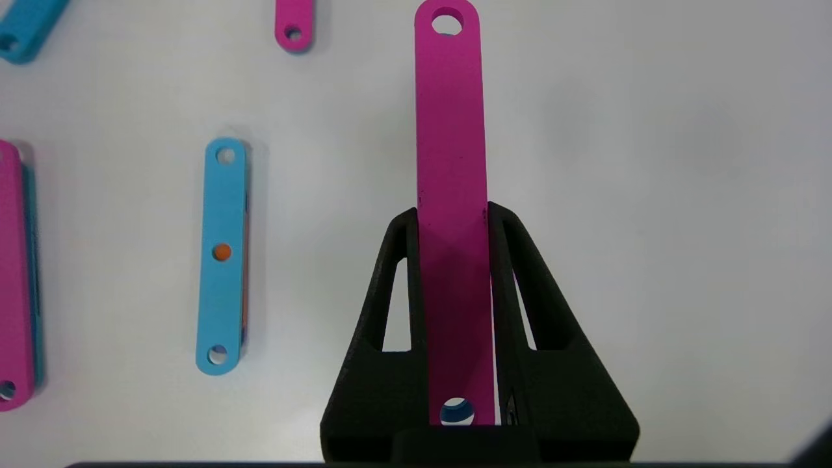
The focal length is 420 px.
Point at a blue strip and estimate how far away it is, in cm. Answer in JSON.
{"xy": [226, 176], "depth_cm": 21.5}
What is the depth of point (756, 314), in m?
0.25
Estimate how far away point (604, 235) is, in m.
0.24
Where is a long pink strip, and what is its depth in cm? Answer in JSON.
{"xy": [293, 26], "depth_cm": 23.0}
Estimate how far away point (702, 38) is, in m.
0.27
